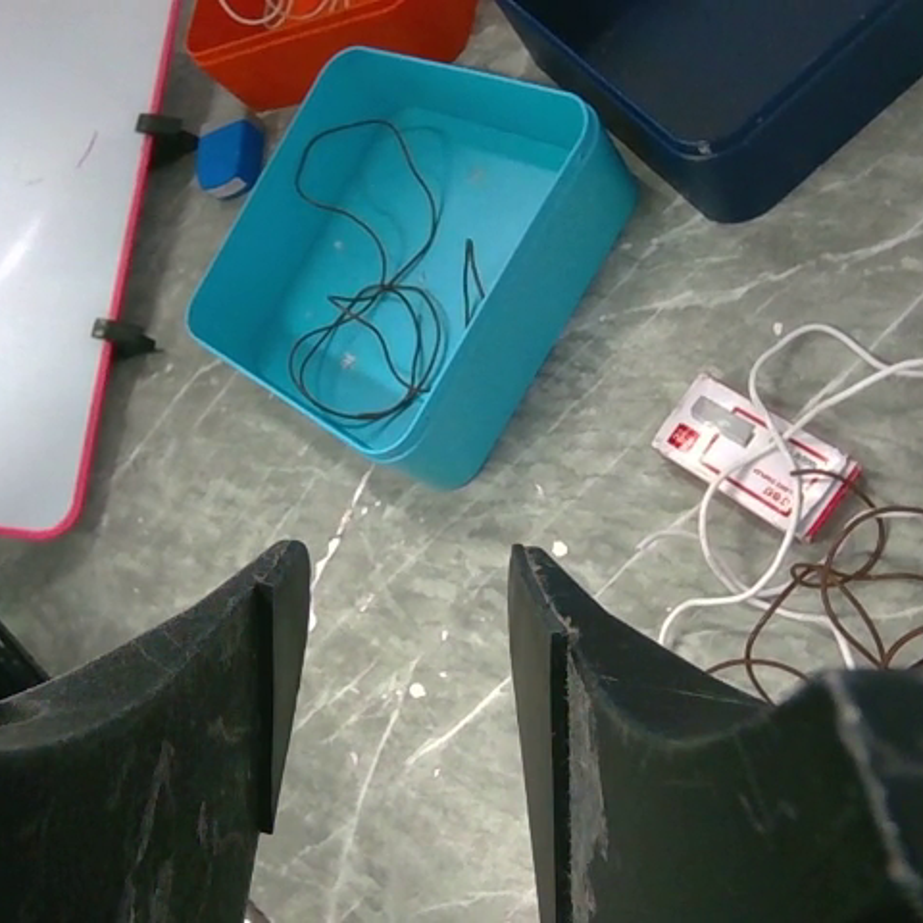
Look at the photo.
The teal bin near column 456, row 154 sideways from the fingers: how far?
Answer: 1.4 centimetres right.
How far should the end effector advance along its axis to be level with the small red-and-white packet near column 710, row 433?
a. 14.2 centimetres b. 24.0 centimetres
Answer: a
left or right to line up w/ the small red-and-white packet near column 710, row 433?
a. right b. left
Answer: a
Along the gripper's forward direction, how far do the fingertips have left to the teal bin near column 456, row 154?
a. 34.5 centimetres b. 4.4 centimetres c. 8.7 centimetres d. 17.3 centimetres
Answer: a
